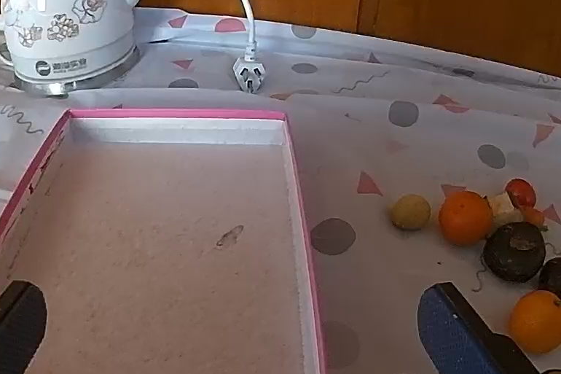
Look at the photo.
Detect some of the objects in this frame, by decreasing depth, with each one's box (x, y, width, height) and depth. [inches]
- silver kettle base: [10, 46, 131, 51], 18.0 in
- white power plug: [233, 56, 32, 37], 18.0 in
- red cherry tomato: [505, 178, 32, 31], 12.4 in
- brown nut: [388, 194, 44, 36], 11.7 in
- orange fruit: [438, 190, 55, 56], 10.9 in

